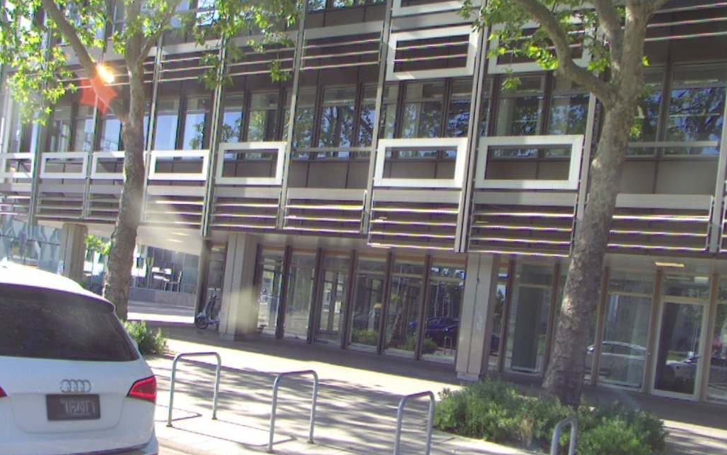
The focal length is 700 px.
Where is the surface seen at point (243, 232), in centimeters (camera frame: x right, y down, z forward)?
(-348, 13, 2024)

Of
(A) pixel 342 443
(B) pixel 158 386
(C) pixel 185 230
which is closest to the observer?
(B) pixel 158 386

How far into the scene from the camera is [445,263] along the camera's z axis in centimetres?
2077

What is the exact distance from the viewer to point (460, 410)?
10.1 m

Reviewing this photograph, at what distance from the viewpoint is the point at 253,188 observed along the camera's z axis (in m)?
20.3

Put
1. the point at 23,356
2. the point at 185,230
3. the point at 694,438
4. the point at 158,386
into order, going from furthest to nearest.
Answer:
the point at 185,230 → the point at 694,438 → the point at 158,386 → the point at 23,356

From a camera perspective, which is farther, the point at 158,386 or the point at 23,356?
the point at 158,386

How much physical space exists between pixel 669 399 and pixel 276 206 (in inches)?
430

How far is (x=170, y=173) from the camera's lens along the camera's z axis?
71.7 feet

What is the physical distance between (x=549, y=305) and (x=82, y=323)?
16271 millimetres

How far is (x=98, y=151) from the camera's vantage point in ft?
77.9

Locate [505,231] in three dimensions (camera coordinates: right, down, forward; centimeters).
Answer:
(330, 11, 1671)

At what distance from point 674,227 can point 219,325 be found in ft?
46.3

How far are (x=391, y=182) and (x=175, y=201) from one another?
25.8 feet

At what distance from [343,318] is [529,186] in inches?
514

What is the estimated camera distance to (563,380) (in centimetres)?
1067

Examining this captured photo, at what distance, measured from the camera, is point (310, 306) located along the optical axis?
2512 centimetres

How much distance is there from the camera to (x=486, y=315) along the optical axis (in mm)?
17034

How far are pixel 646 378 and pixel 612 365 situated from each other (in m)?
5.13

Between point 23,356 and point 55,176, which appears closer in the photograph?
point 23,356

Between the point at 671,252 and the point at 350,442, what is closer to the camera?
the point at 350,442

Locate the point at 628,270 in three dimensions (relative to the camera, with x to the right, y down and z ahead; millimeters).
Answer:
(6798, 1094, 18433)

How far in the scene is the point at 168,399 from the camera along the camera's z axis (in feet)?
13.6
